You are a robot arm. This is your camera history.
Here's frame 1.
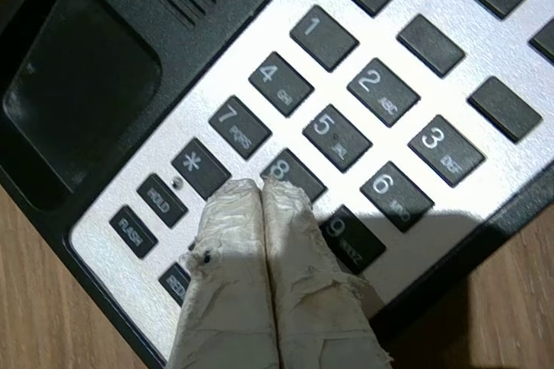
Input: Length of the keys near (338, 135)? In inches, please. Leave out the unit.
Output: 0.6
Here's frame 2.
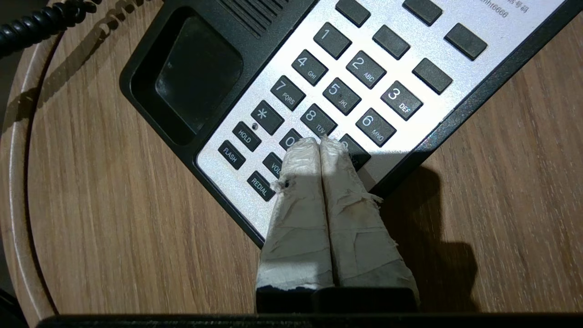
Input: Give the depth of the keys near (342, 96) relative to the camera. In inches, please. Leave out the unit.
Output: 5.2
